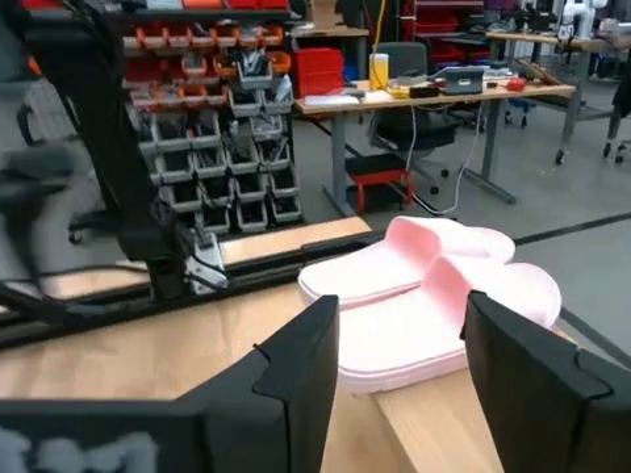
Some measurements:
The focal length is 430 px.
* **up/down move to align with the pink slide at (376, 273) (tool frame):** 12.9 cm down
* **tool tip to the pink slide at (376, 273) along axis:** 29.6 cm
